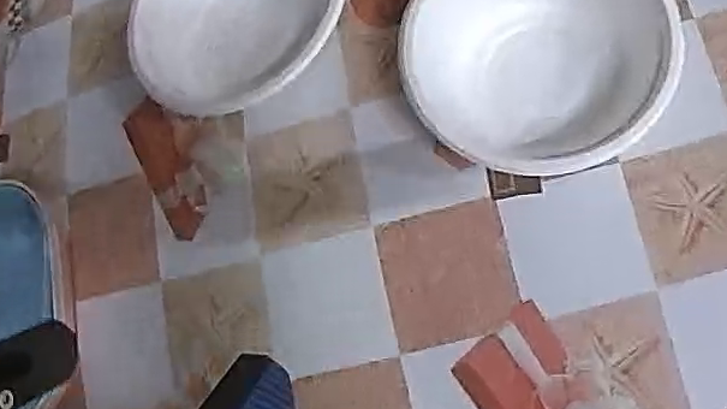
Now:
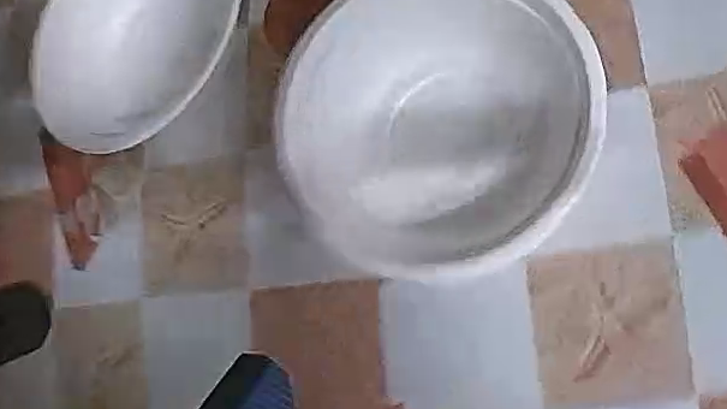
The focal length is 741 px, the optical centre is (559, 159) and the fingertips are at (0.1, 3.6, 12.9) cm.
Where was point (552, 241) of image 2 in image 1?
[639, 145]
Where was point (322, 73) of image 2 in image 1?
[429, 29]
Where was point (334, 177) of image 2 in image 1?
[448, 114]
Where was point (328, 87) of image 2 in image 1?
[434, 40]
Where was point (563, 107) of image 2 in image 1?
[641, 36]
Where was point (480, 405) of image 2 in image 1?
[600, 289]
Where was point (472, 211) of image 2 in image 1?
[569, 130]
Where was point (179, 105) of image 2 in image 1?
[305, 61]
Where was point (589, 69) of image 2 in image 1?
[664, 1]
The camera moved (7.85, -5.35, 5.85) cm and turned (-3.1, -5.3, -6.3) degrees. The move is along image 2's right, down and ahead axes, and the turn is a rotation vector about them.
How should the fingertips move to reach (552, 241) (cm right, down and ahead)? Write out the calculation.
In image 1: (639, 145)
Lens distortion: small
Corrected for the turn = (639, 145) rotated by (3.1, 5.3, 6.3) degrees = (713, 117)
Parallax in x = 713 - 552 = 161 px
Pixels from centre = 713 - 559 = 154 px
Depth = (focal length · move right - pixels from centre · move ahead) / parallax = (741 · 7.85 - 154 · 5.85) / 161 = (5816.85 - 900.9) / 161 = 4915.95 / 161 = 30.5 cm
Right of the camera = (x - centre x) · depth / focal length = (552 - 559) · 30.5 / 741 = -0.3 cm
Down from the camera = (y - centre y) · depth / focal length = (241 - 159) · 30.5 / 741 = 3.4 cm
Offset = (right, down, depth) - fingertips = (-0.3, 3.4, 30.5) - (0.1, 3.6, 12.9) = (-0.4, -0.2, 17.6) cm
Between the fingers? no
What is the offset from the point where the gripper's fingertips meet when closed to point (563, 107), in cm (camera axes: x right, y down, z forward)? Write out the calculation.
In image 1: (641, 36)
Lens distortion: small
Corrected for the turn = (641, 36) rotated by (3.1, 5.3, 6.3) degrees = (728, 6)
Parallax in x = 728 - 563 = 165 px
Pixels from centre = 728 - 559 = 169 px
Depth = (focal length · move right - pixels from centre · move ahead) / parallax = (741 · 7.85 - 169 · 5.85) / 165 = (5816.85 - 988.65) / 165 = 4828.2 / 165 = 29.3 cm
Right of the camera = (x - centre x) · depth / focal length = (563 - 559) · 29.3 / 741 = 0.2 cm
Down from the camera = (y - centre y) · depth / focal length = (107 - 159) · 29.3 / 741 = -2.1 cm
Offset = (right, down, depth) - fingertips = (0.2, -2.1, 29.3) - (0.1, 3.6, 12.9) = (0.1, -5.7, 16.4) cm
Between the fingers? no
